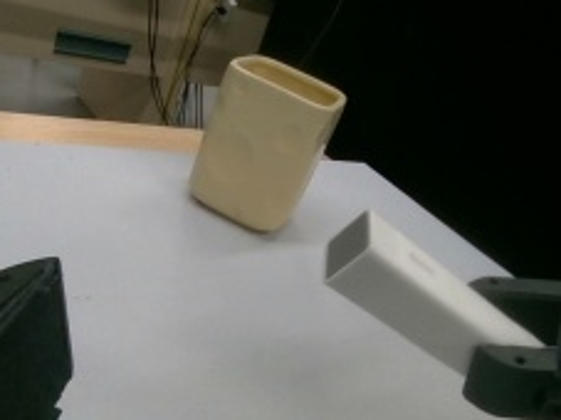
How far into the scene is the spot at pixel (366, 77), counting from the camera? Give it in millimetres. Number only.
1515

What's the camera depth reading for the spot at pixel (270, 273)? Give it in millimetres. Number only.
375

please estimate depth for the spot at pixel (216, 357)
Give it in millimetres. Number only.
281

Which is at less depth: the spot at pixel (317, 226) or the spot at pixel (245, 322)?
spot at pixel (245, 322)

